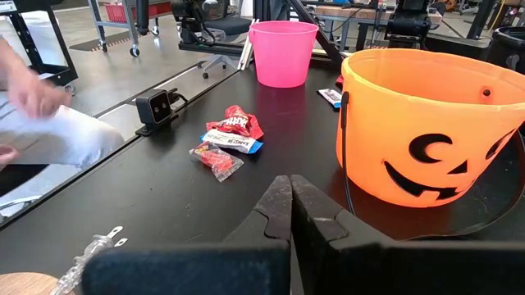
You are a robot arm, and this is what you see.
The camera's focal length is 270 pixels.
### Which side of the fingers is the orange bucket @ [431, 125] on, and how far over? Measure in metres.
right: 0.129 m

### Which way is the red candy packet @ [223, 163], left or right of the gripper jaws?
left

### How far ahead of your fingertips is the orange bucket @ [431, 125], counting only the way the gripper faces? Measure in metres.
0.114 m

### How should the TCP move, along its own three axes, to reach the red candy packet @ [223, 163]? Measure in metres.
left: 0.059 m, down: 0.084 m, forward: 0.213 m

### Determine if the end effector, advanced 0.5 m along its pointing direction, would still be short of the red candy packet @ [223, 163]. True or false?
false

